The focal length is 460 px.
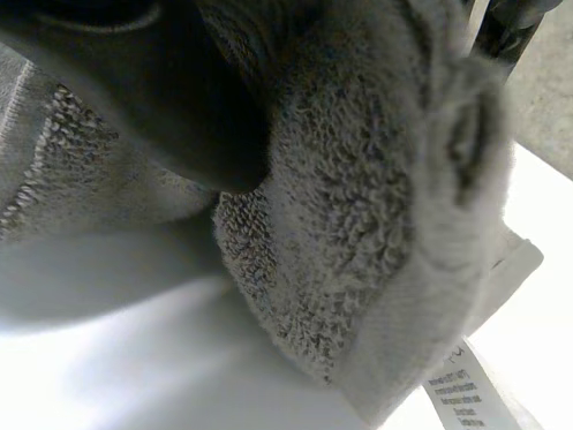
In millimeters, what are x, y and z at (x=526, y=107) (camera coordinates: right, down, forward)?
(346, -155, 650)

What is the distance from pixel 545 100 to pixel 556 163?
8.9 cm

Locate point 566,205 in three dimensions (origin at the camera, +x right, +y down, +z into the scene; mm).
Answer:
(337, -11, 540)

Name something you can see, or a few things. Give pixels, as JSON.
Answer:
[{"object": "white care label", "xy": [491, 414]}]

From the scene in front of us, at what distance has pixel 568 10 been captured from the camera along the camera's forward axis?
0.596 m

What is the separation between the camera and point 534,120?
646mm

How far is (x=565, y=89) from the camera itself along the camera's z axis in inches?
24.16

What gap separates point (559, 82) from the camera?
61.7cm

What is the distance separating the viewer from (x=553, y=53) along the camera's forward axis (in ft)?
2.020

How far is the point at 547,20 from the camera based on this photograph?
2.011 ft

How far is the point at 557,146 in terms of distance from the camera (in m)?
0.633

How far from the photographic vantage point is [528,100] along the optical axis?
64.7cm

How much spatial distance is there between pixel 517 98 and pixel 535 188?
18.1 cm
